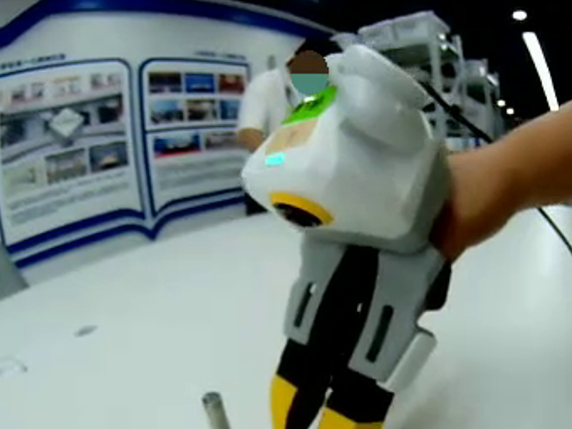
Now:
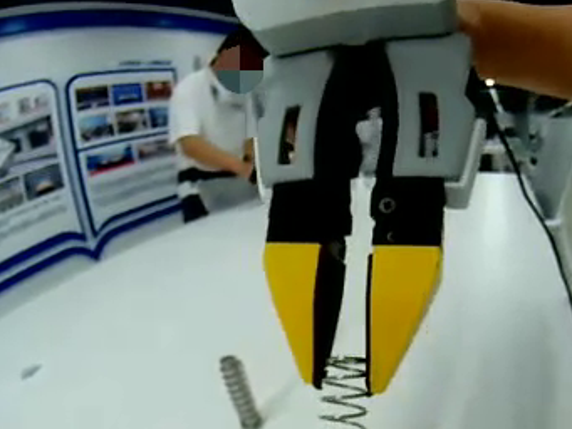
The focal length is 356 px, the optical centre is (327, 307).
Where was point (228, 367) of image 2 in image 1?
hidden
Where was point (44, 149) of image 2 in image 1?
[112, 126]
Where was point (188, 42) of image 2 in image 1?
[265, 40]
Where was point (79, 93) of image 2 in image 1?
[152, 76]
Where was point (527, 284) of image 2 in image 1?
out of view
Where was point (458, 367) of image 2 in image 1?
[509, 376]
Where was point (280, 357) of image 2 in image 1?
hidden
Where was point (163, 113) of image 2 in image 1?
[234, 106]
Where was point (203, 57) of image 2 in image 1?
[279, 57]
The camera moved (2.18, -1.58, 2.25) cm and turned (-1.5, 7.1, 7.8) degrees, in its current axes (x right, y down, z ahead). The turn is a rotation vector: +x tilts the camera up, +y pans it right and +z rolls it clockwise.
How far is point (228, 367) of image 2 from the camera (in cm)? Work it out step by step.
Match in image 1: hidden, so can't triangulate
Depth ≈ 21.6 cm
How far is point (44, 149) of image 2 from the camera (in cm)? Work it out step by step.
Match in image 1: (112, 126)
Lens distortion: too large to triangulate
Depth ≈ 144.1 cm
